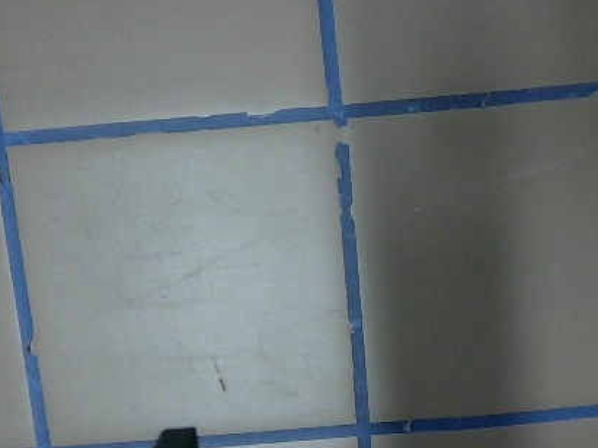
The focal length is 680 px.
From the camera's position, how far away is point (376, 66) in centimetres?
46.5

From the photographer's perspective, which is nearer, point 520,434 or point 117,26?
point 117,26

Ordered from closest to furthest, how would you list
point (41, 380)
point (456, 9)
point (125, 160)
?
point (456, 9) < point (125, 160) < point (41, 380)

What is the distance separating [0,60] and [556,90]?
1.267ft

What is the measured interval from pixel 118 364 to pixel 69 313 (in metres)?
0.052

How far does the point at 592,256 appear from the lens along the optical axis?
1.575ft

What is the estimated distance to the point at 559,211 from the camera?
1.561ft

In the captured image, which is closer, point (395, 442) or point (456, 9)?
point (456, 9)

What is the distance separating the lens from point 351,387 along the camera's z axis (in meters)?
0.514

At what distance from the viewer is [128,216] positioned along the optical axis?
1.644 feet

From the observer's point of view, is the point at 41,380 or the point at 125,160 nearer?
the point at 125,160

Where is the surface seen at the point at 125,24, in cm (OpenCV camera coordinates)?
(-11.8, -13.7, 47.2)

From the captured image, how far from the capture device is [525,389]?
50.4cm

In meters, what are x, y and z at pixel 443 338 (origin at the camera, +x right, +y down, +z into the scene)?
(0.107, 0.085, 0.501)

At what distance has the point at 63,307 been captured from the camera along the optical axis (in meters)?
0.519

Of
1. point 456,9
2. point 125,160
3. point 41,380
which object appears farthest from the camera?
point 41,380

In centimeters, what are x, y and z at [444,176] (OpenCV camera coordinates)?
(10.4, -3.4, 47.7)

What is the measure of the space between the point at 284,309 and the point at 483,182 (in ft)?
0.563

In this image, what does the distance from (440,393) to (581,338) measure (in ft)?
0.369

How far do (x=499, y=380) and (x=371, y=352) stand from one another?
98 millimetres

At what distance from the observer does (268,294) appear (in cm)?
50.5

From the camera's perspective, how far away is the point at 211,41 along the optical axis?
470mm

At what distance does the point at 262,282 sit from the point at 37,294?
16.5 cm
